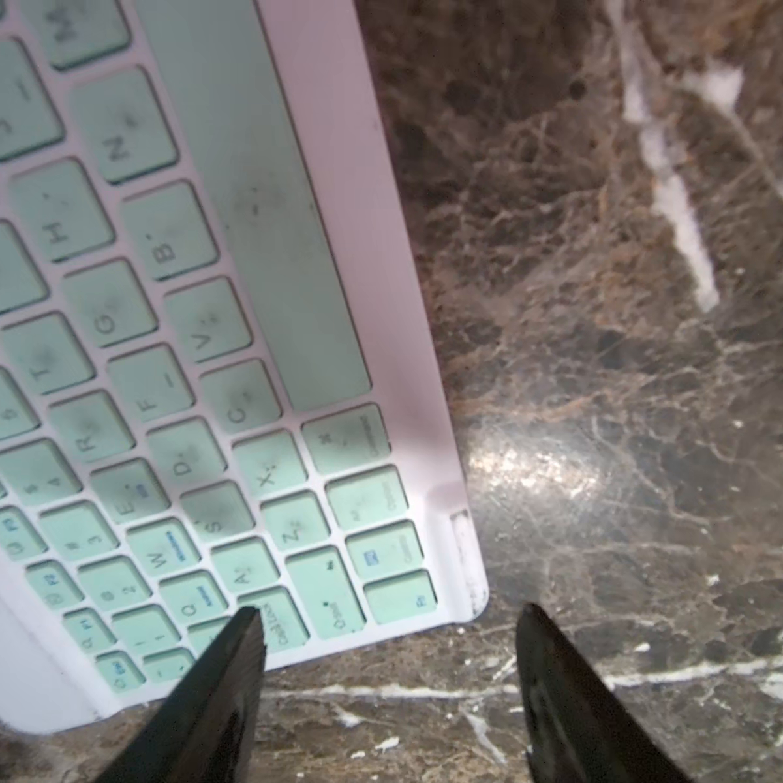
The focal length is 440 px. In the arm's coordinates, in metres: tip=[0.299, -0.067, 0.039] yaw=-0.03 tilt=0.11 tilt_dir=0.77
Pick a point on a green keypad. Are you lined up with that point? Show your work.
Green keypad: at (316, 569)
Where the gripper would land: (380, 542)
Error right in the picture ≈ -0.018 m
Error up in the picture ≈ -0.008 m
Picture right, in the arm's axes = (cos(yaw), sin(yaw)) = (cos(-0.03), sin(-0.03)) = (1.000, -0.030)
Picture up, in the arm's axes = (-sin(yaw), cos(yaw)) = (0.030, 1.000)
Move = error right × picture right + error up × picture up = -0.018 × (1.000, -0.030) + (-0.008) × (0.030, 1.000) = (-0.018, -0.007) m
Target = tip + move = (0.299, -0.067) + (-0.018, -0.007) = (0.281, -0.074) m
Distance to move = √((-0.018)² + (-0.007)²) = 0.019 m
Lined up (within 0.02 m)? 0.019 < 0.02, so yes
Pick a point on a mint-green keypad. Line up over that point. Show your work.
Mint-green keypad: at (164, 218)
Where the gripper would land: (380, 542)
Error right in the picture ≈ -0.040 m
Error up in the picture ≈ 0.078 m
Picture right, in the arm's axes = (cos(yaw), sin(yaw)) = (cos(-0.03), sin(-0.03)) = (1.000, -0.030)
Picture up, in the arm's axes = (-sin(yaw), cos(yaw)) = (0.030, 1.000)
Move = error right × picture right + error up × picture up = -0.040 × (1.000, -0.030) + 0.078 × (0.030, 1.000) = (-0.038, 0.079) m
Target = tip + move = (0.299, -0.067) + (-0.038, 0.079) = (0.261, 0.012) m
Distance to move = √((-0.038)² + 0.079²) = 0.088 m
Lined up already (within 0.02 m)? 0.088 ≥ 0.02, so no
